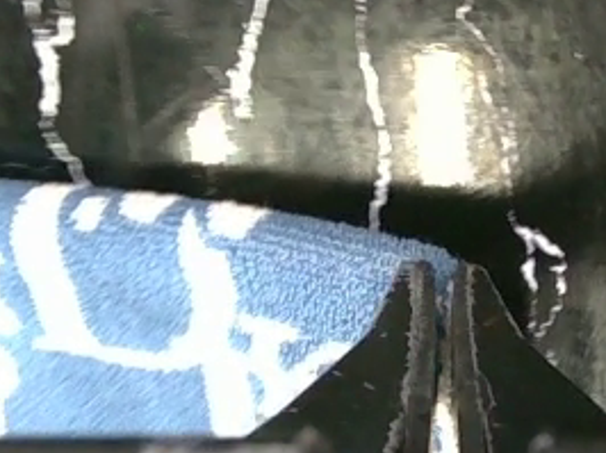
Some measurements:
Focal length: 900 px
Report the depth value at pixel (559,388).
Estimated at 9 cm.
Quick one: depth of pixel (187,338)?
About 19 cm.
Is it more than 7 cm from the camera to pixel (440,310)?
yes
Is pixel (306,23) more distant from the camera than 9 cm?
yes
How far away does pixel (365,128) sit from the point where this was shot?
Close to 17 cm.
